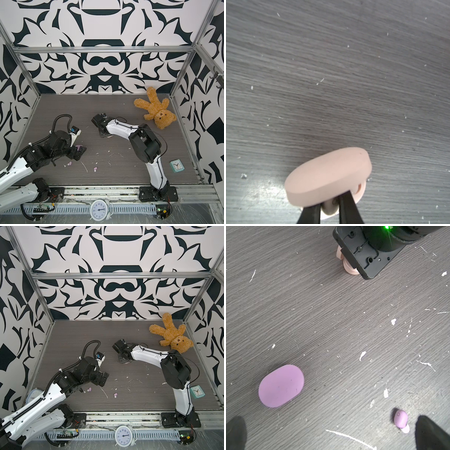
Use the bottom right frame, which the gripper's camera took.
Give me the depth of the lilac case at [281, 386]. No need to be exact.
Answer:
225mm
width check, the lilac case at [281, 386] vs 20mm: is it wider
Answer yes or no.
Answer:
Yes
